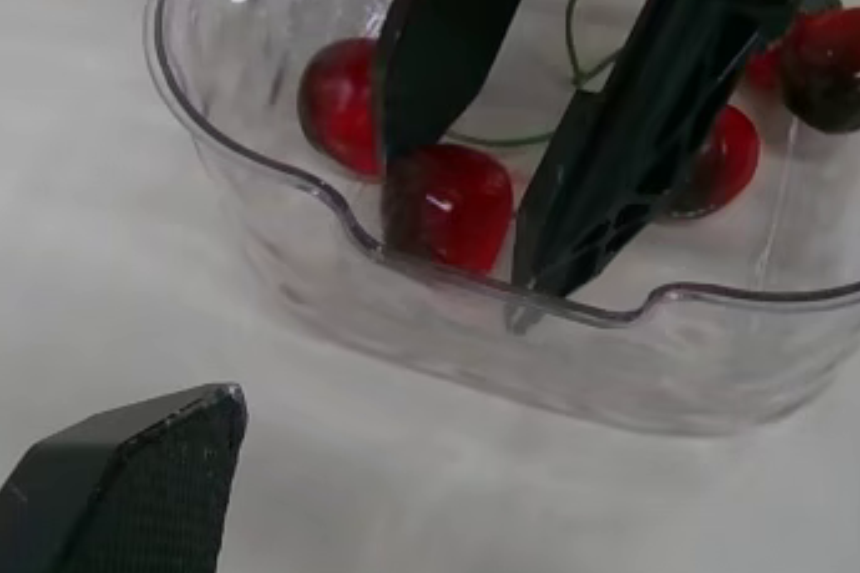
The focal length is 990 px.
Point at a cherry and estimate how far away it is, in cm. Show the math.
Position in the image: (848, 58)
Edge pixels: (847, 8), (847, 130)
Size in pixels = 130 - 8 = 122 px
True size: about 2.8 cm
Distance from the camera = focal length * true size / size in pixels = 990 * 2.8 / 122 = 22.7 cm
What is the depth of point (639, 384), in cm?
21.9
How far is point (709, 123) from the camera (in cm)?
16.9
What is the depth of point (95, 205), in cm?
24.2
